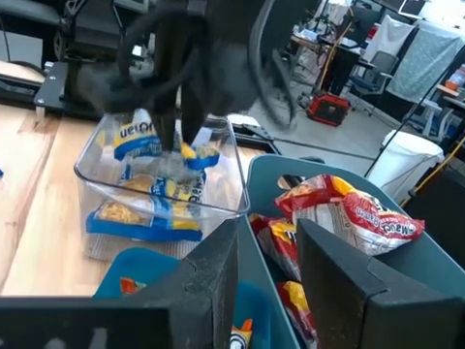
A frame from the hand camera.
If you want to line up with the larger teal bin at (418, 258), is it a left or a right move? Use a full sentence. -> With the gripper as reference, the larger teal bin at (418, 258) sits to the right.
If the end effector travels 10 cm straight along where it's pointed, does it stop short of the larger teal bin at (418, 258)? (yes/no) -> Yes.
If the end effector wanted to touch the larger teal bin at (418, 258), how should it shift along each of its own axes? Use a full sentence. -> The TCP reaches the larger teal bin at (418, 258) after a tool-frame translation of 17.9 cm to the right, 14.3 cm down and 18.4 cm forward.
